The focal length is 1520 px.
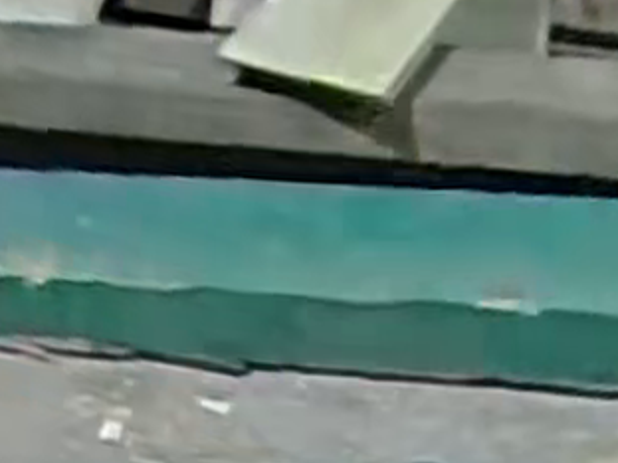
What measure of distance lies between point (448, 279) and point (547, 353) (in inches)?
2.59

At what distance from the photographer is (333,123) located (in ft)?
3.123

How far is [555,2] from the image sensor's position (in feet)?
3.723

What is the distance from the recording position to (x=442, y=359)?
2.836ft

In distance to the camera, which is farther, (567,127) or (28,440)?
(567,127)

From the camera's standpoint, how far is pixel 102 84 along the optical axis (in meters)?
0.986

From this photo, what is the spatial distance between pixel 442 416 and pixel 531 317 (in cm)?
7.2

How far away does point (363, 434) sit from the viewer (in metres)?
0.848

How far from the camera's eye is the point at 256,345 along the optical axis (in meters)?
0.882

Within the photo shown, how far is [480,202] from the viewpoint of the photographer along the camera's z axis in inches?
36.01

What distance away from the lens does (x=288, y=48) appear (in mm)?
1089

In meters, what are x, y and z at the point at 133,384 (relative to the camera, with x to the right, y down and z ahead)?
(-0.100, 0.088, 0.872)

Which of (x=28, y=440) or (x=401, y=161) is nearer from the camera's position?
(x=28, y=440)

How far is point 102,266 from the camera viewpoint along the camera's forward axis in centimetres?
86.6

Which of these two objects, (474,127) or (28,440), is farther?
(474,127)

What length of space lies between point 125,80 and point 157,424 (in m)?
0.249

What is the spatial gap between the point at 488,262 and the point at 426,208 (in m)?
0.061

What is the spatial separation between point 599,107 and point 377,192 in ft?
0.464

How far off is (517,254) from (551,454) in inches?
4.51

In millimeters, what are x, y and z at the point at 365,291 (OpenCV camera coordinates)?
(31, 34, 878)

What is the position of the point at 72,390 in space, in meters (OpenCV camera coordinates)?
(-0.137, 0.092, 0.875)
